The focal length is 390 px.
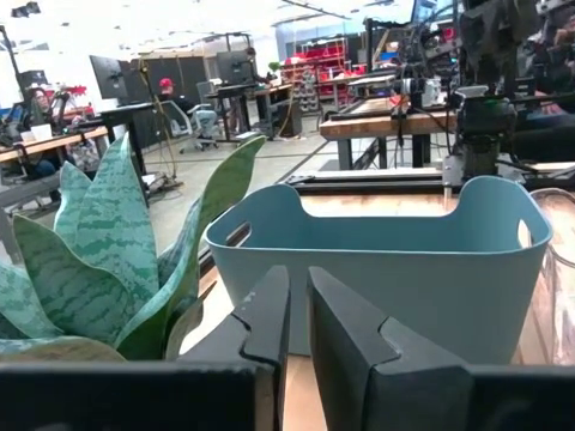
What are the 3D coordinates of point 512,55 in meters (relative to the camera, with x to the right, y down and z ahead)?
(0.322, -0.230, 0.573)

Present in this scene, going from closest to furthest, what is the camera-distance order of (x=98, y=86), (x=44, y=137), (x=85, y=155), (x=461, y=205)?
(x=461, y=205)
(x=44, y=137)
(x=85, y=155)
(x=98, y=86)

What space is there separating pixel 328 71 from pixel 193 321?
5754mm

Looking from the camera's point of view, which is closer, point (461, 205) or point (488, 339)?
point (488, 339)

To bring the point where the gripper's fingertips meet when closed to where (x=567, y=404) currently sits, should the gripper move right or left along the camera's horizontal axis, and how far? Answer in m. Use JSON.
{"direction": "right", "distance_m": 0.023}

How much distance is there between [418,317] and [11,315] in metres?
0.26

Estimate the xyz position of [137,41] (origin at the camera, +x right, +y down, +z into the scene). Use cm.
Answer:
(-196.0, -226.8, 494.2)

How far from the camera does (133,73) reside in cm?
471.2

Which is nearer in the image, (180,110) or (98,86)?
(98,86)

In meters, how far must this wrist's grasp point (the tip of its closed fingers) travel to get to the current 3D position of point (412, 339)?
0.04

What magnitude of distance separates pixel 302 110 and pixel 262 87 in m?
0.78

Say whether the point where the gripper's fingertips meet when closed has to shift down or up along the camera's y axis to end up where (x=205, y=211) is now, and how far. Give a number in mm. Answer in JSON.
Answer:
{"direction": "up", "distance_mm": 22}

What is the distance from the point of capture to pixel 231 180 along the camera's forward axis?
0.17 m

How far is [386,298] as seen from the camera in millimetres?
295

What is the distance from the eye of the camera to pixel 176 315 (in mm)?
187

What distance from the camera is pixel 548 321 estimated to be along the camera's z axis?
14.32 inches

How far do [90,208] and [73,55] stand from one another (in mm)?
5373

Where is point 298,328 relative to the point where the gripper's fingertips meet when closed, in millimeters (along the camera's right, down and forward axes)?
(5, 79, 229)

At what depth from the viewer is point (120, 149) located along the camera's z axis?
0.836 feet

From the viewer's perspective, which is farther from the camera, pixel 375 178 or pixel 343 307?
pixel 375 178

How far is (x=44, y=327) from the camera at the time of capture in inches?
7.16

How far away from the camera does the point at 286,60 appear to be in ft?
18.14

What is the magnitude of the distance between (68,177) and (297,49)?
5.69 metres

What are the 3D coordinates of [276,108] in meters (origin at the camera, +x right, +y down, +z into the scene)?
(-0.176, -1.570, 5.699)

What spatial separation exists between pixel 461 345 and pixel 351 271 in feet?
0.33

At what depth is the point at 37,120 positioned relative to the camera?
3.19 m

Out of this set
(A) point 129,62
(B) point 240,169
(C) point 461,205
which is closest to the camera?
(B) point 240,169
